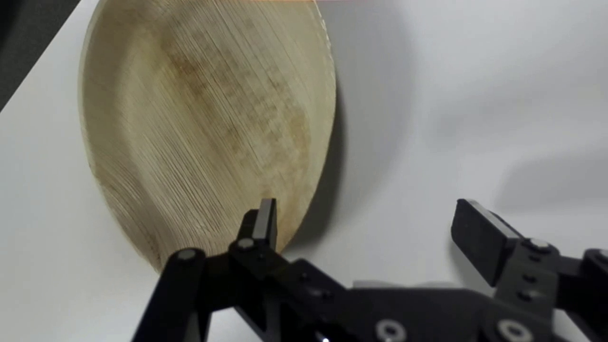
[INFO] depth reading for pixel (147, 250): 10.7 in.
[INFO] measured depth of pixel (181, 218): 10.9 in.
[INFO] distant one of pixel (276, 167), pixel (476, 137): Pixel (276, 167).
[INFO] foreground pick, pixel (202, 93) vs pixel (108, 192): Pixel (202, 93).
[INFO] pixel (139, 65) distance from viewpoint: 11.1 in.
[INFO] point-to-point distance pixel (139, 65)–pixel (202, 93): 2.9 in.
